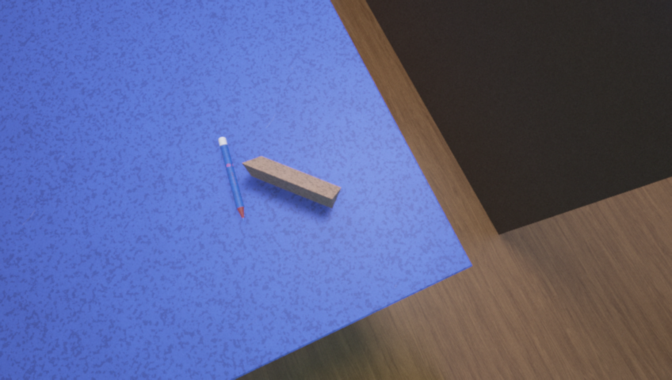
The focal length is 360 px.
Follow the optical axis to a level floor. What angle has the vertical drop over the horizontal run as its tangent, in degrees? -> 75°.
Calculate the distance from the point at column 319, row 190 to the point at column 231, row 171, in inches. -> 5.2 in.
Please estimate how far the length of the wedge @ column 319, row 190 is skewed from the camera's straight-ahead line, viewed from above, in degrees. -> 68°.
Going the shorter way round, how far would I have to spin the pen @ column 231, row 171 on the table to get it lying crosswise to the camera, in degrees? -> 72°.
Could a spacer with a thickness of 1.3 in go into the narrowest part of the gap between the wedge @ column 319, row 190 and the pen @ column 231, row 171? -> No.
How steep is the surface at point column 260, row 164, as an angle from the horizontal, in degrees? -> 59°.
